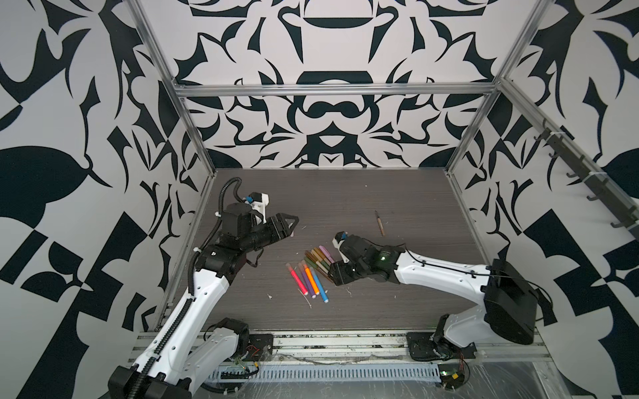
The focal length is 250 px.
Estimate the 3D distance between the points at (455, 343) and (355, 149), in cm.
82.8
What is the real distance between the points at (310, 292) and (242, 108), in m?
0.759
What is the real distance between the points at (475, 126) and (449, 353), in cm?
87.1
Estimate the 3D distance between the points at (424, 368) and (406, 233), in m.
0.451
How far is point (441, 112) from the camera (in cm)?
105.3
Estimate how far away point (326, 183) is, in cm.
122.4
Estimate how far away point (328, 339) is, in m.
0.776
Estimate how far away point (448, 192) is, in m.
1.187
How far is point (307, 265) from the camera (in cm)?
91.2
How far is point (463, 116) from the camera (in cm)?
105.4
